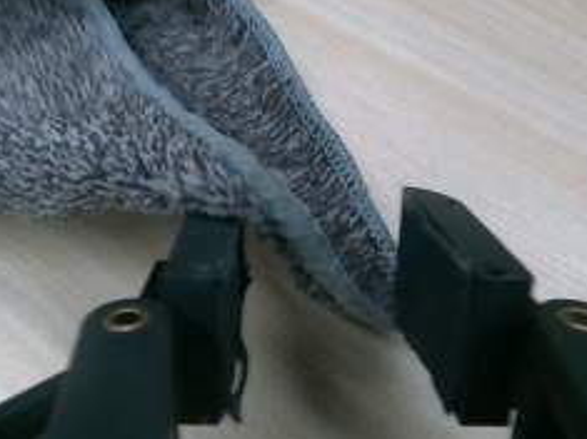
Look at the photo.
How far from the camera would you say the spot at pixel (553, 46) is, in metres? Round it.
~0.16 metres
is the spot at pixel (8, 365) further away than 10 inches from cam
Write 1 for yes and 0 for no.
0
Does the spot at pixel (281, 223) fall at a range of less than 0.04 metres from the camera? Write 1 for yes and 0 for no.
0
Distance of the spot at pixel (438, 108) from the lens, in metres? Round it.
~0.15 metres
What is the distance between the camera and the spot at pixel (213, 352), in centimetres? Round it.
~7 centimetres
